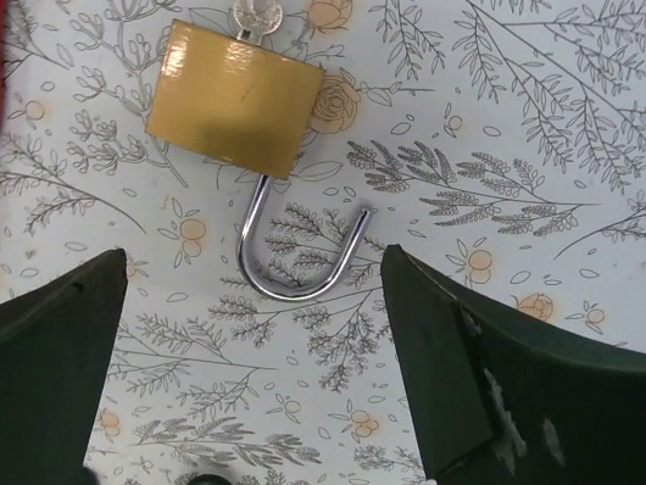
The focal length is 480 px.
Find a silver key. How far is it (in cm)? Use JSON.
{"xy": [259, 12], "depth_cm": 19.8}
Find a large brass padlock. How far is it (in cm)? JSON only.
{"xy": [233, 98], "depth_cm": 19.8}
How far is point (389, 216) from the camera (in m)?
0.225
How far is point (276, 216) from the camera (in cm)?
23.0
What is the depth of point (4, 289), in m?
0.256
